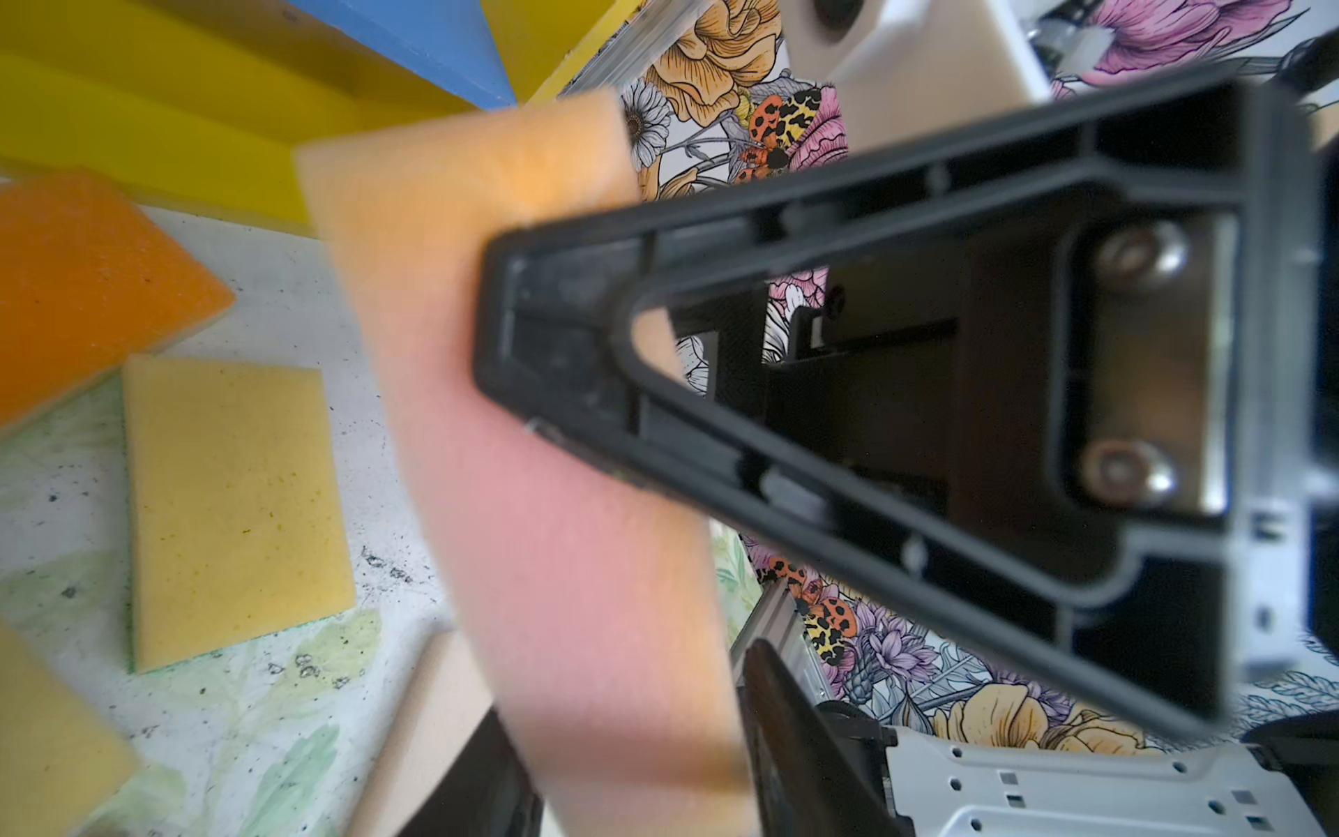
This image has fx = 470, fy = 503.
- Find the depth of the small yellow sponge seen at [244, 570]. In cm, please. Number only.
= 19.5
